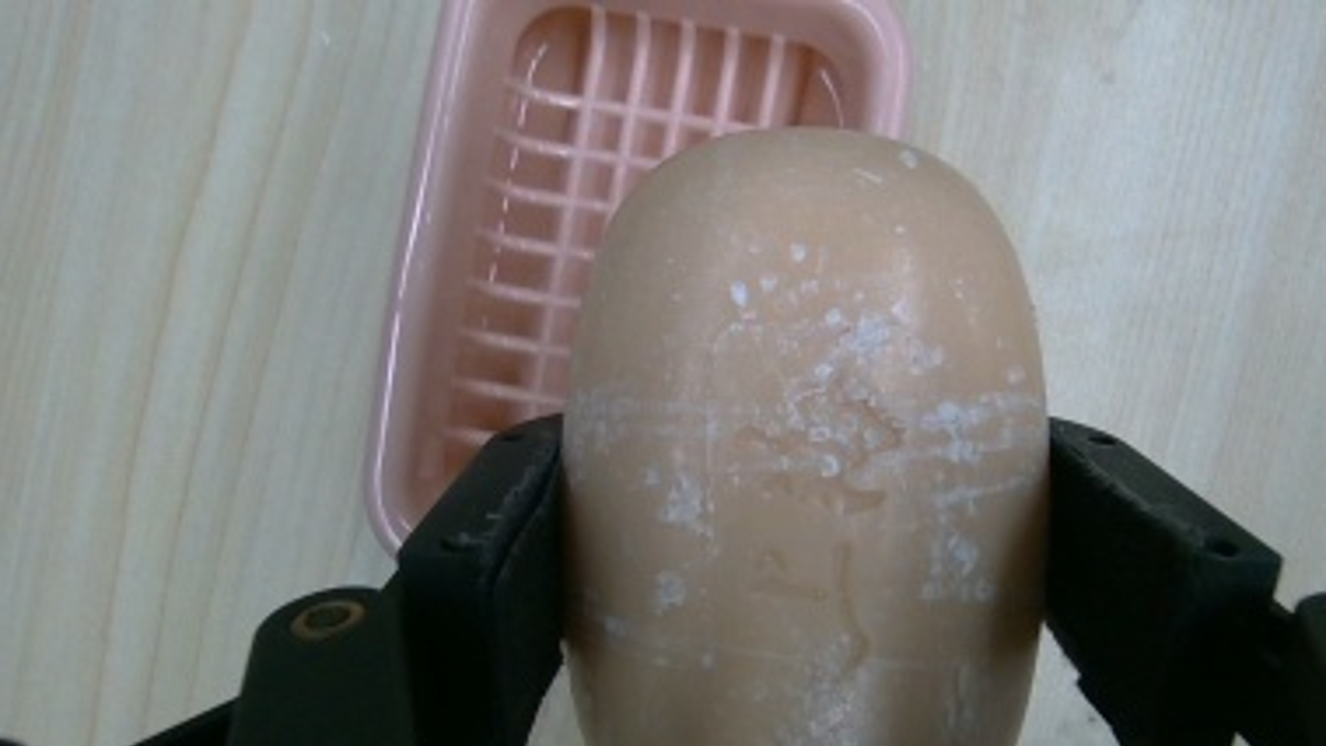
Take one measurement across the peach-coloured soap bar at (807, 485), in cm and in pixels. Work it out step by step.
Real span ~ 5.1 cm
Edge pixels: (568, 485), (1044, 485)
Span in the image = 1044 - 568 = 476 px
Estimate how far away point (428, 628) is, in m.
0.068
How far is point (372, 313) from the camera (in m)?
0.168
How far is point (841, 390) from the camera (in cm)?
7.3
